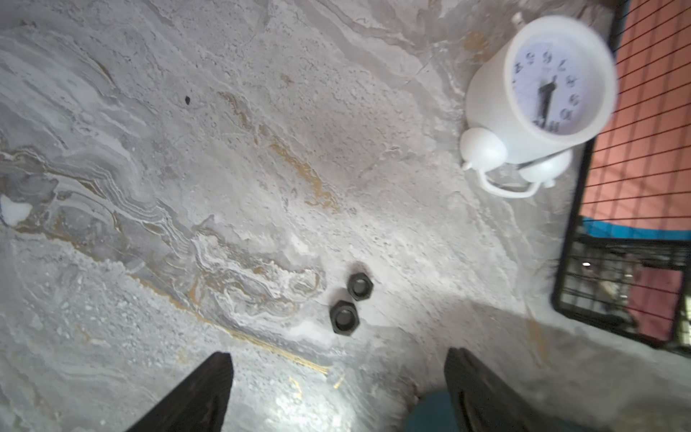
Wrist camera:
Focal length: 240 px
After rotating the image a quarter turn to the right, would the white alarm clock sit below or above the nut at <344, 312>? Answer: Below
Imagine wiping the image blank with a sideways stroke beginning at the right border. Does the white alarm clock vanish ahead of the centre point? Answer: Yes
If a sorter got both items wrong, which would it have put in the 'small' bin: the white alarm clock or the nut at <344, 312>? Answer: The white alarm clock
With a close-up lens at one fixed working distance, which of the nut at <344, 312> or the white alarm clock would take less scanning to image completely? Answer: The nut
